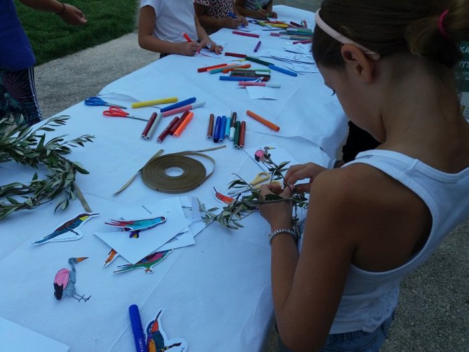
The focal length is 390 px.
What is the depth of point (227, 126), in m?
1.58
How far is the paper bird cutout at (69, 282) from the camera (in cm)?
86.3
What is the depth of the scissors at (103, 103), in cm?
169.3
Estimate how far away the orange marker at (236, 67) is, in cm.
220.5
